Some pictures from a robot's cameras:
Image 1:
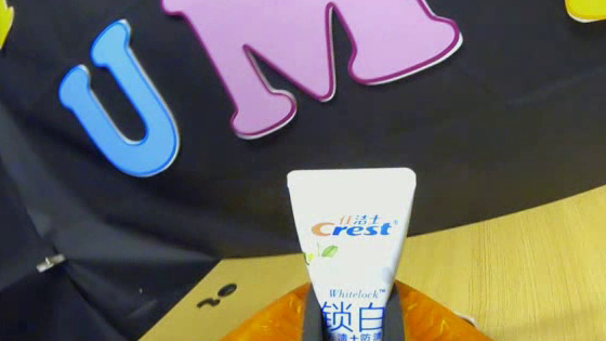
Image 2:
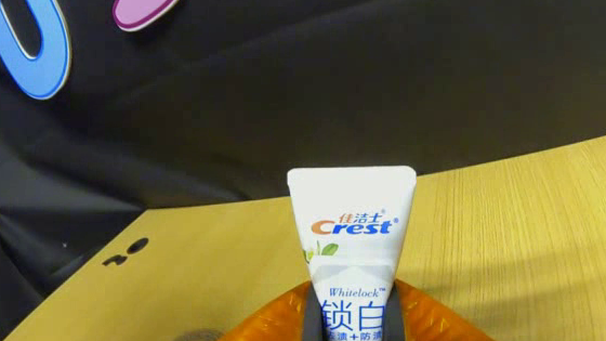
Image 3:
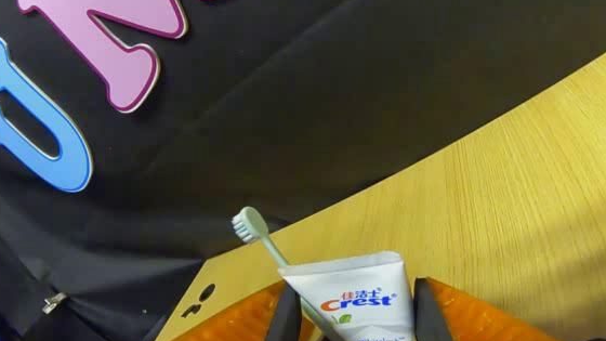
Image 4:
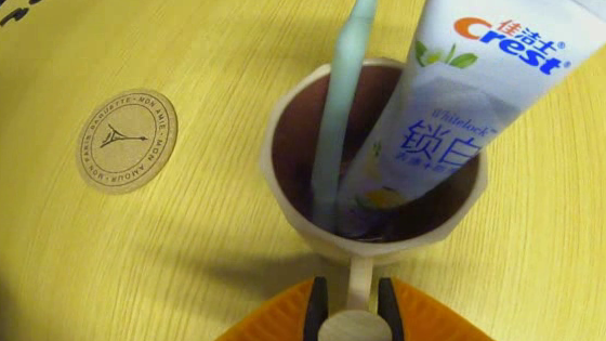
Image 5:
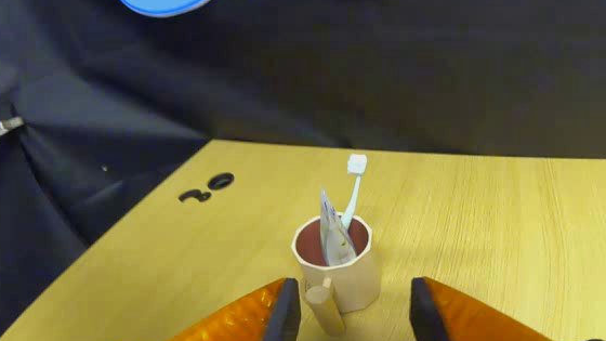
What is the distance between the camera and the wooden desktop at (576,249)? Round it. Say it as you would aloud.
twenty-nine centimetres
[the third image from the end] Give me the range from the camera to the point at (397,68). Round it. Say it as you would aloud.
thirty-two centimetres
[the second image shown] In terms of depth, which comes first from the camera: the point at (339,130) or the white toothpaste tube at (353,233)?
the white toothpaste tube at (353,233)
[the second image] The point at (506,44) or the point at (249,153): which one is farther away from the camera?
the point at (249,153)
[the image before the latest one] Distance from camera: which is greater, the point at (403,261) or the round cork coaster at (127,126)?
the round cork coaster at (127,126)
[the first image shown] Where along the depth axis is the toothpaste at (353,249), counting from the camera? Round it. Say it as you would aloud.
twelve centimetres
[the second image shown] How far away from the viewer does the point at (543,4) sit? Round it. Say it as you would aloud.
twenty-one centimetres
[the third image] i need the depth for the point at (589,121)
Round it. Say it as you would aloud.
twenty-two centimetres
